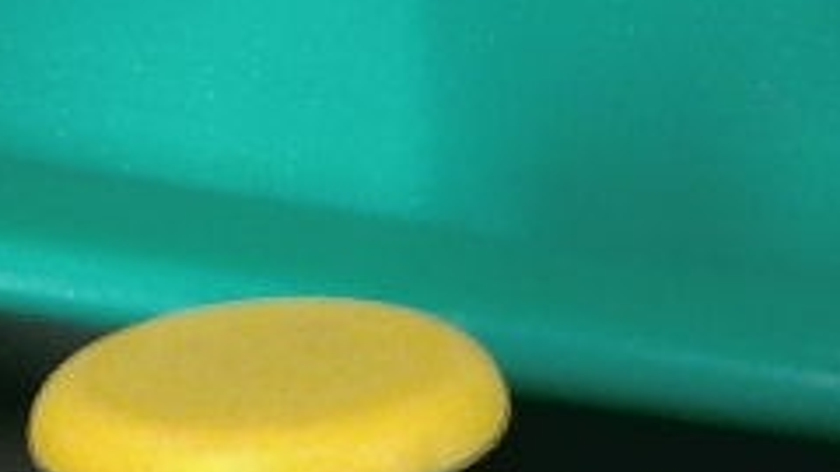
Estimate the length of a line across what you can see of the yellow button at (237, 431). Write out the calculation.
Actual size ≈ 4.1 cm
Endpoints: (33, 431), (498, 431)
Size in pixels = 498 − 33 = 465 px
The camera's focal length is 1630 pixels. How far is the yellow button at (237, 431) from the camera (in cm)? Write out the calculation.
Distance from the camera = focal length × actual size ÷ size in pixels = 1630 × 4.1 ÷ 465 = 14.4 cm
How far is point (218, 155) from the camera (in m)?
0.259
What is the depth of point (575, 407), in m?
0.250
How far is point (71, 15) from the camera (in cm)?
26.0
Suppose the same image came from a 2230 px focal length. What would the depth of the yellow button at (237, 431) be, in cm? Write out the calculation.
Distance from the camera = focal length × actual size ÷ size in pixels = 2230 × 4.1 ÷ 465 = 19.7 cm
